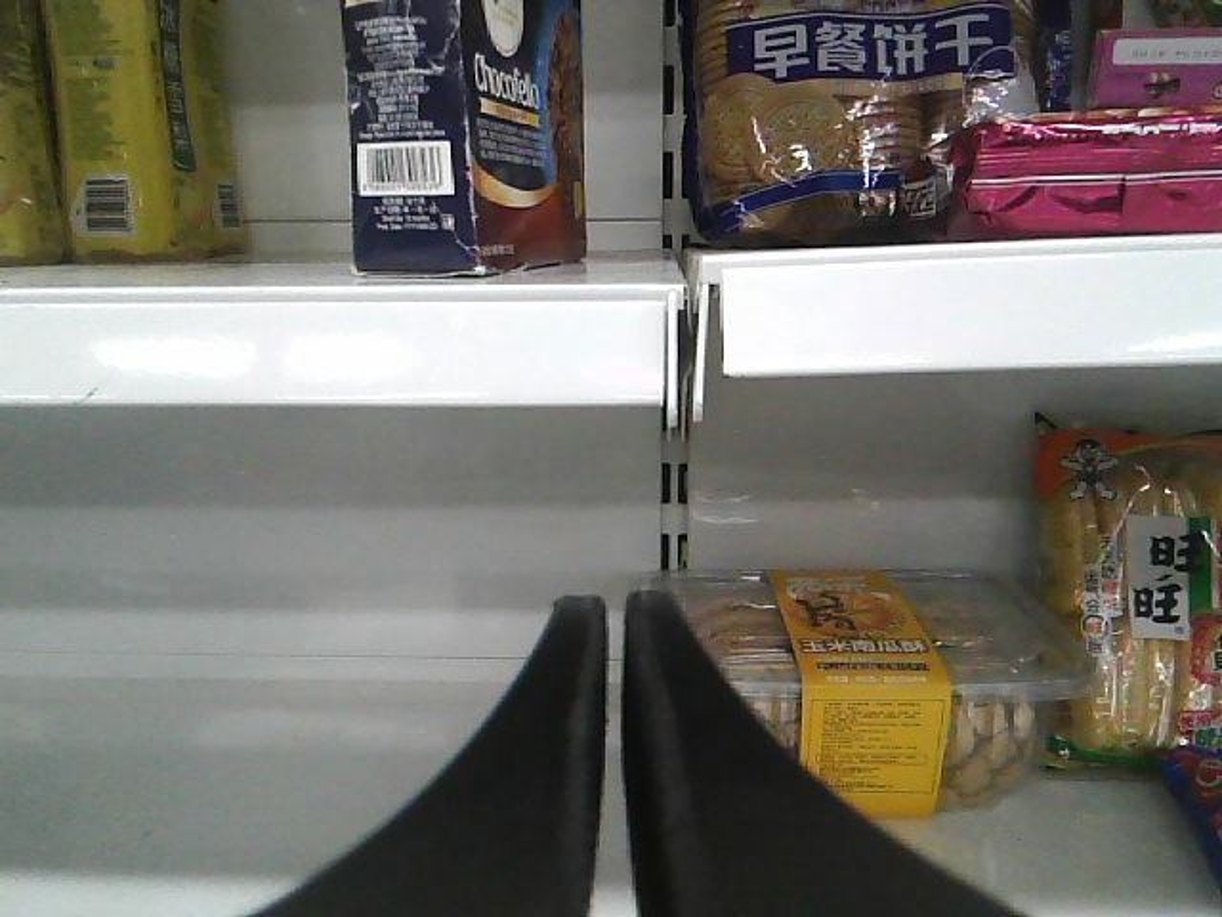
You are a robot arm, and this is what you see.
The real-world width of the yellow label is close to 7.3 cm.
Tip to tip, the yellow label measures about 15.0 cm.
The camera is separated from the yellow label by 46.4 cm.
